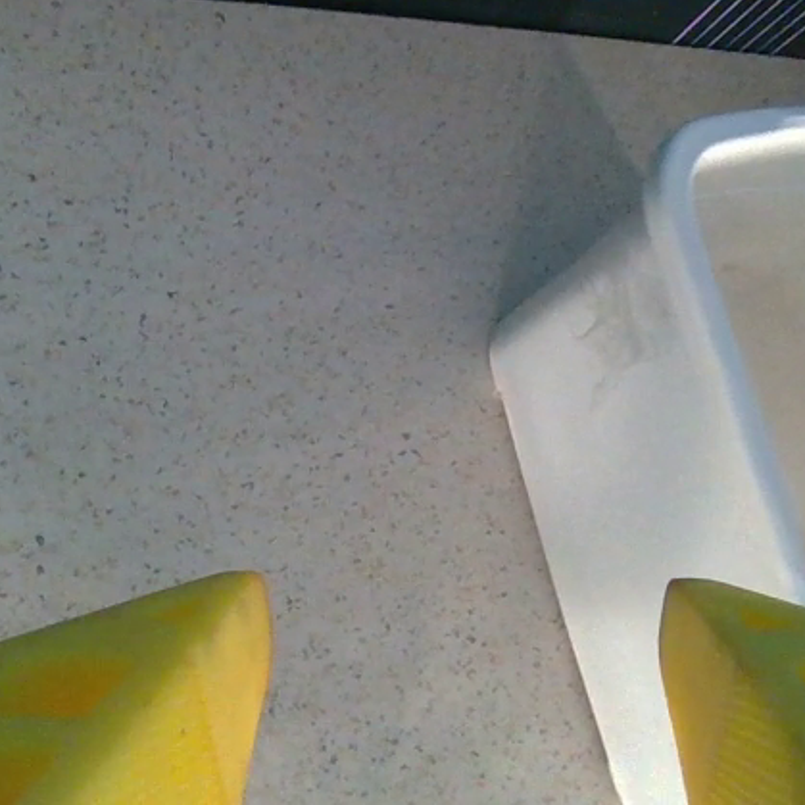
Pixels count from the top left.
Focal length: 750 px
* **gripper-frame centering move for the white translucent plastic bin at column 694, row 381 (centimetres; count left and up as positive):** (-8.3, -6.3)
